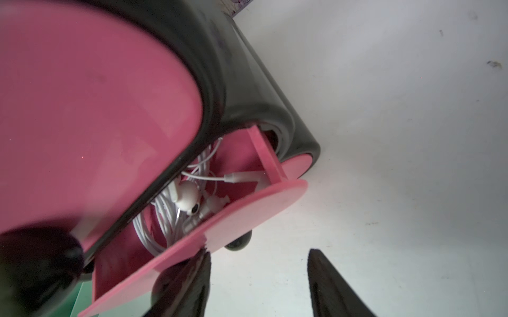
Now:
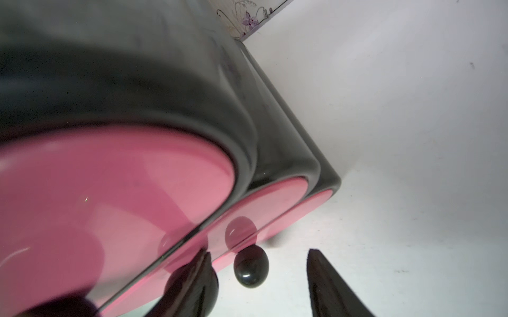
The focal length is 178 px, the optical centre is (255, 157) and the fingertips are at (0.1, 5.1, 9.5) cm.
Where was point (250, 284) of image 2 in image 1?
[233, 246]
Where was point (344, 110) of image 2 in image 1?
[325, 81]
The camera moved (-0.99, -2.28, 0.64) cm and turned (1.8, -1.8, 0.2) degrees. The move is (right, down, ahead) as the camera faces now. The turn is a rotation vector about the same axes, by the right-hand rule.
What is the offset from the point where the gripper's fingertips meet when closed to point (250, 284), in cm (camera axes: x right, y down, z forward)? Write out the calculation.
Match in image 1: (233, 246)
Lens distortion: small
Corrected for the turn = (233, 246) rotated by (-1.8, 1.8, -0.2) degrees = (239, 253)
Disparity in y = 253 - 284 = -31 px
Pixels from centre = 253 - 157 = 96 px
Depth = (focal length * move down - pixels from centre * move ahead) / disparity = (178 * (-2.28) - 96 * 0.64) / (-31) = (-405.84 - 61.44) / (-31) = -467.28 / (-31) = 15.1 cm
Right of the camera: about -0.4 cm
Down from the camera: about 10.0 cm
Offset = (right, down, depth) - fingertips = (-0.4, 10.0, 15.1) - (0.1, 5.1, 9.5) = (-0.5, 4.9, 5.6) cm
Between the fingers? no
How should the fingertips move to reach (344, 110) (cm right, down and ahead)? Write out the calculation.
Match in image 1: (325, 81)
Lens distortion: small, but non-square pixels can throw off triangulation
Depth: about 16.9 cm
Right of the camera: about 8.5 cm
Down from the camera: about -4.2 cm
Offset = (right, down, depth) - fingertips = (8.5, -4.2, 16.9) - (0.1, 5.1, 9.5) = (8.4, -9.3, 7.4) cm
Between the fingers? no
